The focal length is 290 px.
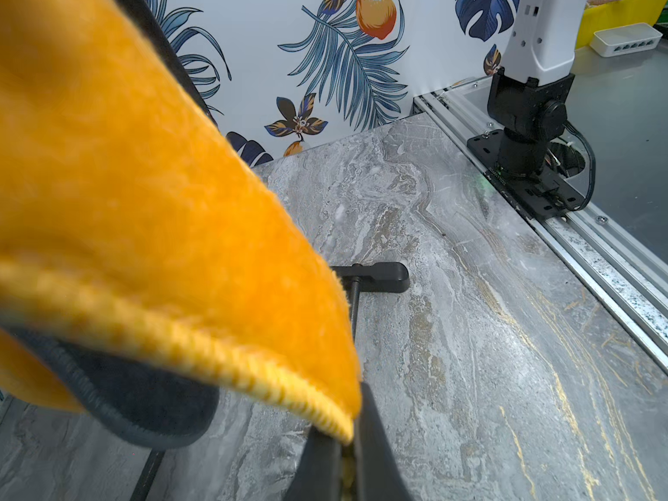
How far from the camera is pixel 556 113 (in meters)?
0.33

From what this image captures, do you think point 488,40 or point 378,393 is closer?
point 378,393

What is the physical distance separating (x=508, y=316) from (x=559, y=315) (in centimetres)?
5.2

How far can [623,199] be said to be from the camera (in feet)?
1.22

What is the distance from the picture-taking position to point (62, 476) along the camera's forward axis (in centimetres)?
33.7

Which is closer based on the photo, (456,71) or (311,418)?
(311,418)

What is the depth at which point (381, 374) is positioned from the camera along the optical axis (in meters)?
0.32

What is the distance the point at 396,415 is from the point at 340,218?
0.28 metres

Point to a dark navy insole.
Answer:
(143, 408)

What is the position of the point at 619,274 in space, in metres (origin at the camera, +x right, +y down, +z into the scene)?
(0.332, 0.026, 0.319)

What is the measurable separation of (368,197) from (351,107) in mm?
272

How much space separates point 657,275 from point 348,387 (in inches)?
16.82

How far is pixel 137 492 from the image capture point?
30.9 centimetres

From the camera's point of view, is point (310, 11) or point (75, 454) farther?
point (310, 11)

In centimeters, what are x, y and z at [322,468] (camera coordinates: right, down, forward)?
(-0.2, 4.2, 6.3)

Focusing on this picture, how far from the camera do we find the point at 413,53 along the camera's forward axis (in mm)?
586

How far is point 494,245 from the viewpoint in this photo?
380 millimetres

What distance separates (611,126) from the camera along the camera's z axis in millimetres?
454
